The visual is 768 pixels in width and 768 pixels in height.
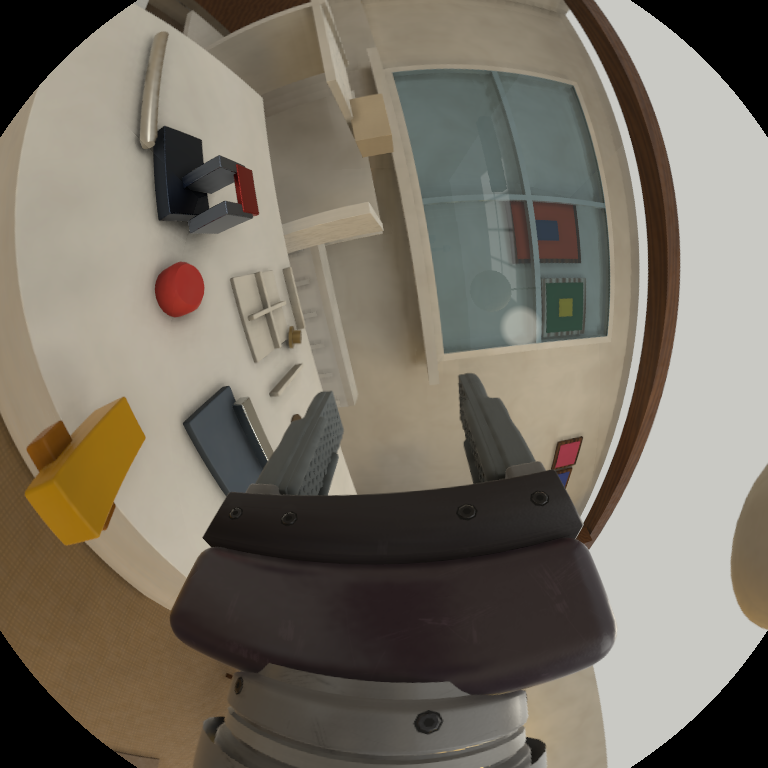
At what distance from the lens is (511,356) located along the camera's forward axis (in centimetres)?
180.2

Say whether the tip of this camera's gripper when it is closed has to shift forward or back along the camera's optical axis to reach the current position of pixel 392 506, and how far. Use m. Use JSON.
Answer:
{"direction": "back", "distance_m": 0.092}

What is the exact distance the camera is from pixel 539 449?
2.149 meters

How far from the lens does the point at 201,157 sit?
21.9 cm

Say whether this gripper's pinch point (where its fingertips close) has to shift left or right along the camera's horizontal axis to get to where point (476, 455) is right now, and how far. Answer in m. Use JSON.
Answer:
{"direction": "right", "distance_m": 0.031}

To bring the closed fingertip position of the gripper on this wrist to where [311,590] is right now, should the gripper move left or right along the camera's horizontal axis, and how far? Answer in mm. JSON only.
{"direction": "left", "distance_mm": 22}

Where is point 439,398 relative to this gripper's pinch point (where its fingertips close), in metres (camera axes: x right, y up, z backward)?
(0.399, -0.095, -1.835)

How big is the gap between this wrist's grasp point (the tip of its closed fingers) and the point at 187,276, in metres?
0.263

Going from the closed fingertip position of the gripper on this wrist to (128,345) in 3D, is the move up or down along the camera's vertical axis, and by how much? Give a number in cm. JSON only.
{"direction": "up", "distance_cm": 4.7}

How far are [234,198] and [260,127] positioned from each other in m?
0.273

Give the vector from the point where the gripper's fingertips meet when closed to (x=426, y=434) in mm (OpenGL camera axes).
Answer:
(329, -389, -1984)

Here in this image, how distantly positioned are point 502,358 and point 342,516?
1960 mm

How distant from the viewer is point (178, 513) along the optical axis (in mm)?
206

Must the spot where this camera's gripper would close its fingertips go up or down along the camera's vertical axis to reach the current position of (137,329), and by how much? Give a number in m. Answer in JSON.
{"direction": "up", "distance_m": 0.064}

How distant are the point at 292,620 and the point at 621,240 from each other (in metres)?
2.464

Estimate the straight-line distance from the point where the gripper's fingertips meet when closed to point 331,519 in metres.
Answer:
0.098

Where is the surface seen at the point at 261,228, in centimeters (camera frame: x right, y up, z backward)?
(-23.6, 29.9, -43.5)

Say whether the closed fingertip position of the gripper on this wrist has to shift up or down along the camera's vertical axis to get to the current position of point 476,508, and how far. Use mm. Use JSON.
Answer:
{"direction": "down", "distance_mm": 17}

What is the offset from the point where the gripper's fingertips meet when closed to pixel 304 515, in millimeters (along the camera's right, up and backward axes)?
(-28, -21, 91)

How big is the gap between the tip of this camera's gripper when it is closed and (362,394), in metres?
1.872
